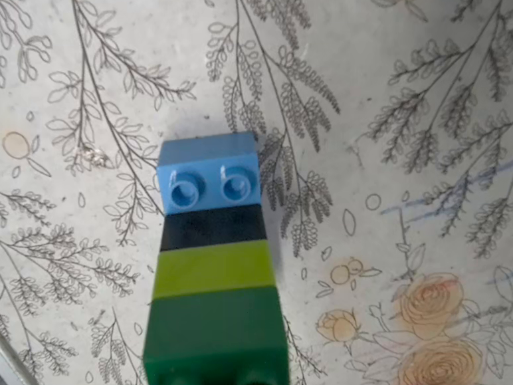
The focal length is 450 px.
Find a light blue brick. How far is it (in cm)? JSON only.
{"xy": [206, 170], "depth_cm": 13.8}
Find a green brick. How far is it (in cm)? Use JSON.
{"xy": [216, 336], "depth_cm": 10.0}
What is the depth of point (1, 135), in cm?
15.3
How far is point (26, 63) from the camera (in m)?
0.142
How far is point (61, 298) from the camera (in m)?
0.186
